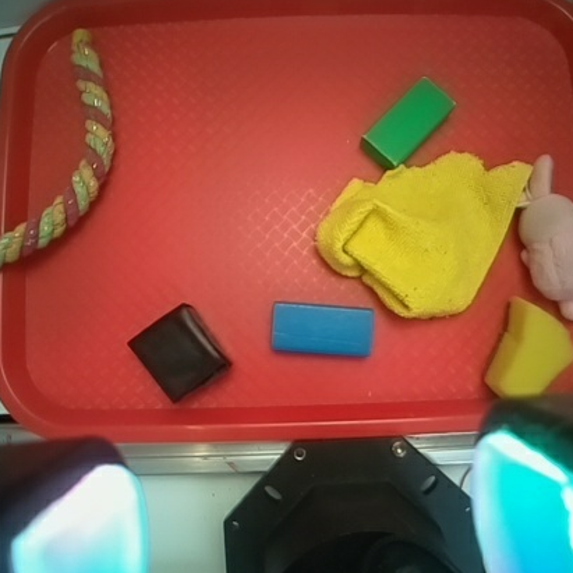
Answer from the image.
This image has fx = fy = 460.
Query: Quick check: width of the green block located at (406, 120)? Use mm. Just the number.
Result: 31
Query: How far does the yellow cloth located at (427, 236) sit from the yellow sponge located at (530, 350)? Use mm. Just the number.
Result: 97
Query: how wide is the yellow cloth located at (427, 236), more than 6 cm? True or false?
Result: True.
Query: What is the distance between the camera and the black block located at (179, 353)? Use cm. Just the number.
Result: 28.1
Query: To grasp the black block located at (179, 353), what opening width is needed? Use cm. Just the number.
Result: 4.4
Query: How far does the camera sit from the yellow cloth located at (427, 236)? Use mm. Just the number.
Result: 287
